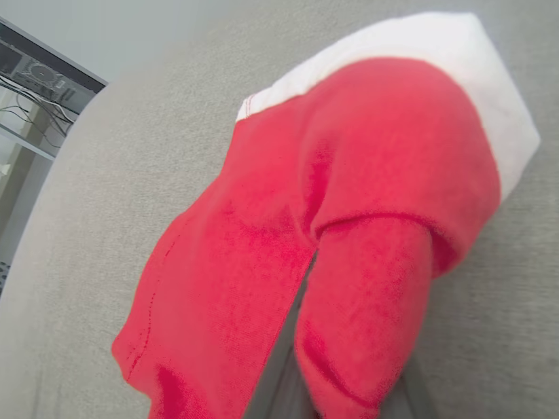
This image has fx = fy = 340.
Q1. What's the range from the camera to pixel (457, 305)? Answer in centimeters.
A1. Roughly 10.7 cm

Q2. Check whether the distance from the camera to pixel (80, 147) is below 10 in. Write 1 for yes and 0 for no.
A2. 0

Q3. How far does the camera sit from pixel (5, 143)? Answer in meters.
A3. Roughly 1.978 m

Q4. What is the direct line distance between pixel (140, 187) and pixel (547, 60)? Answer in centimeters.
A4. Roughly 28.7 cm

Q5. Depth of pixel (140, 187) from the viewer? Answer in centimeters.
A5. Roughly 30.0 cm

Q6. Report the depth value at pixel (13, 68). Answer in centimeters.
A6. Roughly 126.3 cm

